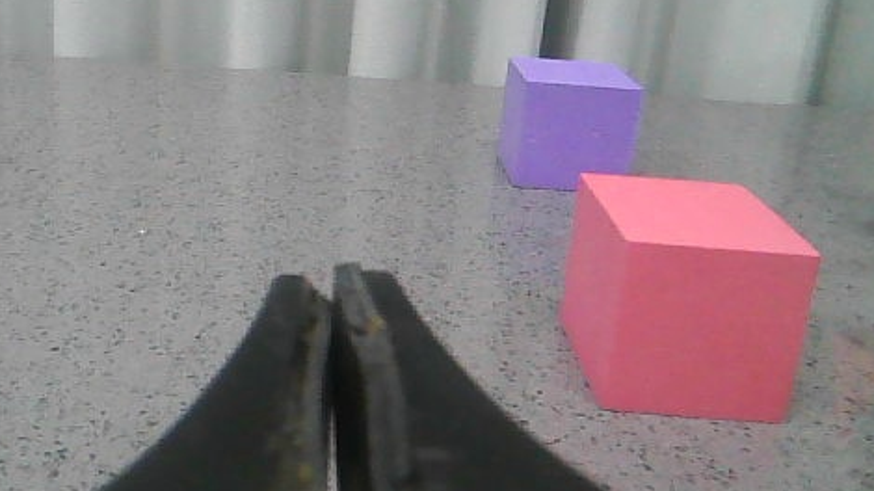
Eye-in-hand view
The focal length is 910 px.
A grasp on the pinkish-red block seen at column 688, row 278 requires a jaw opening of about 81 mm.
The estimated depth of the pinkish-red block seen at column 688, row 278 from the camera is 282 mm.
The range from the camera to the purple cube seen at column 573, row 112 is 475 mm.
